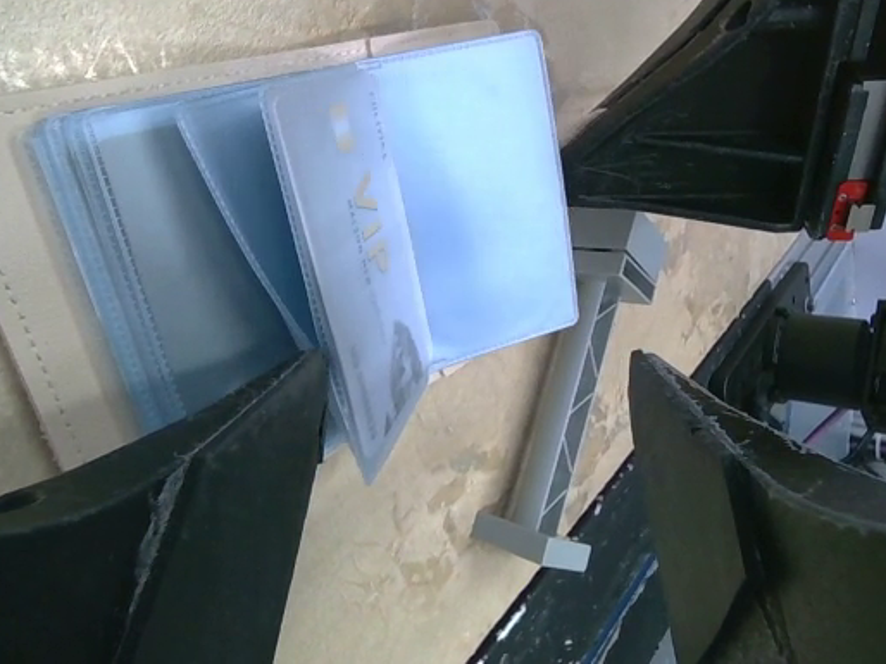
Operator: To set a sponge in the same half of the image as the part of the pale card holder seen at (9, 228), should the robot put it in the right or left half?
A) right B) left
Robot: B
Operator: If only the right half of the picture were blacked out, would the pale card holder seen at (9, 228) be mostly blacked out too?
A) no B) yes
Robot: A
